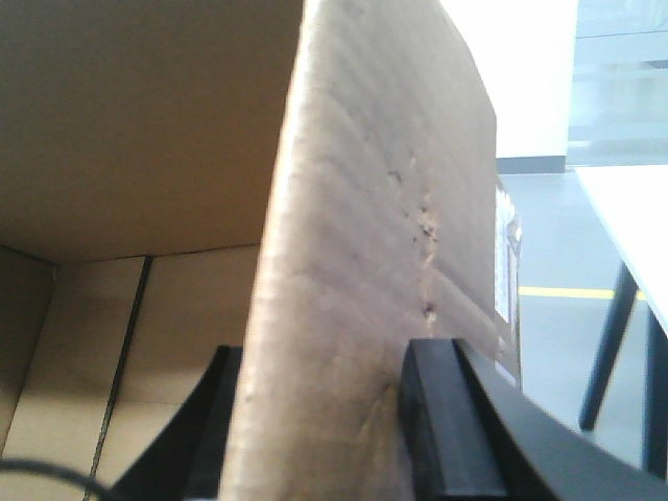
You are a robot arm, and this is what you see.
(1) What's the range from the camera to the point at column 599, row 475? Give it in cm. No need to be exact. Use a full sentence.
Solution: The distance from the camera to the point at column 599, row 475 is 6 cm.
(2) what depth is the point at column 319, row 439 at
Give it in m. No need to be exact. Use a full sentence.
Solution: Seen from the camera, the point at column 319, row 439 lies at a depth of 0.08 m.
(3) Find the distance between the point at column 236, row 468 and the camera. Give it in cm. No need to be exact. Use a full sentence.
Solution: The estimated depth of the point at column 236, row 468 from the camera is 7 cm.
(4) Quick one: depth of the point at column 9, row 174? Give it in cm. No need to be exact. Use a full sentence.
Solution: Relative to the camera, the point at column 9, row 174 sits at a depth of 32 cm.
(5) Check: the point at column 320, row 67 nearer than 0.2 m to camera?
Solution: Yes
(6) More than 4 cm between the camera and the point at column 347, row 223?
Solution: Yes
